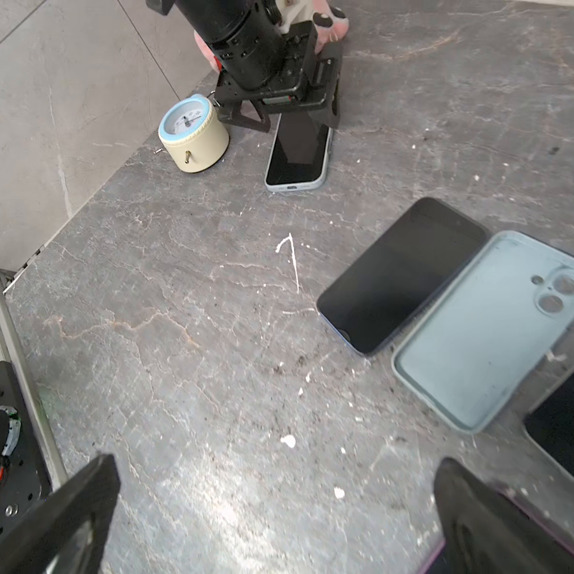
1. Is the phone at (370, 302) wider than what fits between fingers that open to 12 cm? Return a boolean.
false
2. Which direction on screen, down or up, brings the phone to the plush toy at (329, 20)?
up
